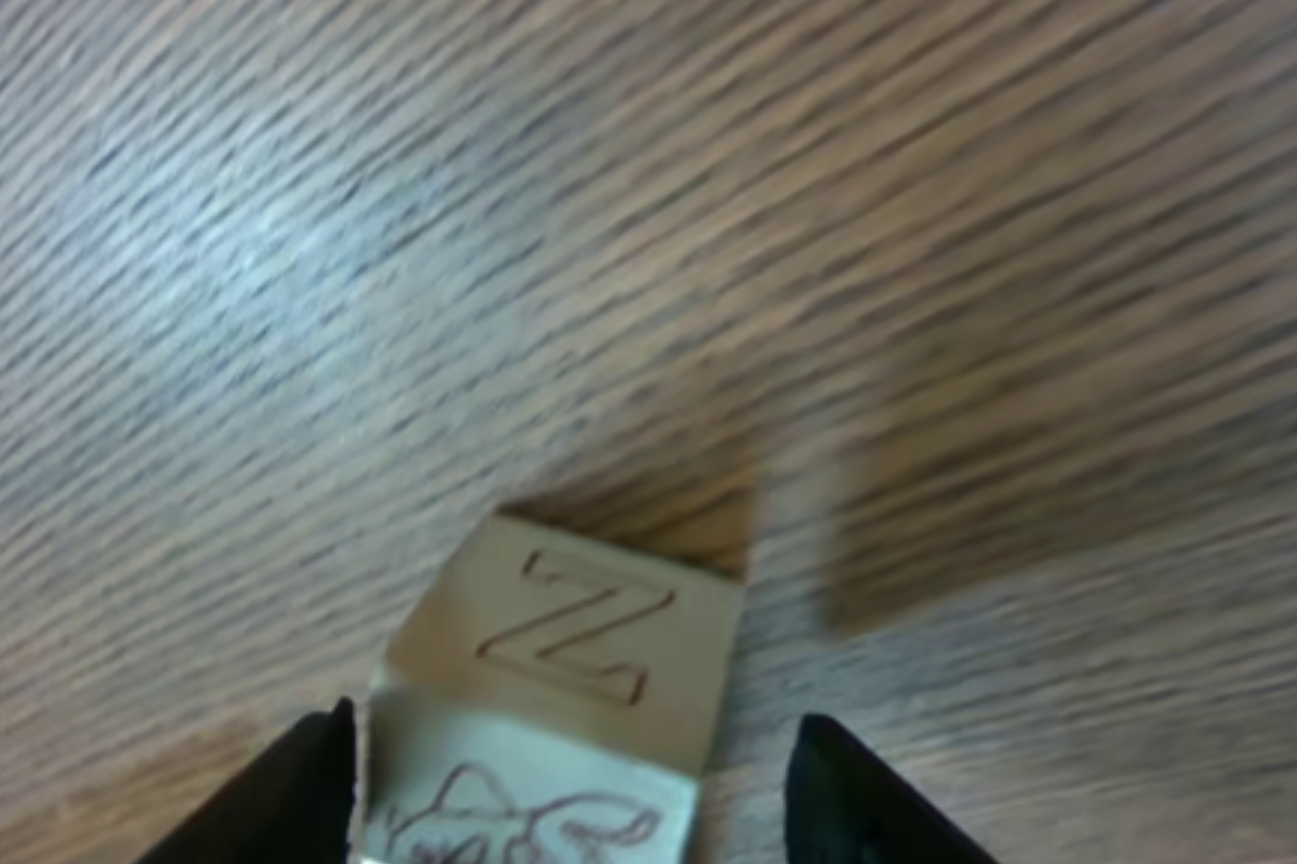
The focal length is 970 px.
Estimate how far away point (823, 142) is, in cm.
8.6
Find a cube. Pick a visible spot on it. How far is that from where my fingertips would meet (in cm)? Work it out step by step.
Where the fingertips would meet: at (568, 761), depth ≈ 9.5 cm
Cube: at (551, 680), depth ≈ 9.0 cm
Ahead = object depth − fingertip depth = 9.0 − 9.5 = -0.5 cm
Right of the fingertips ≈ -0.2 cm
Down from the fingertips ≈ -0.9 cm
Total distance = √(ahead² + right² + down²) = √((-0.5)² + (-0.2)² + (-0.9)²) = 1.0 cm
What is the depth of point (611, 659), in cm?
9.3
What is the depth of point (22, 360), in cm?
12.3
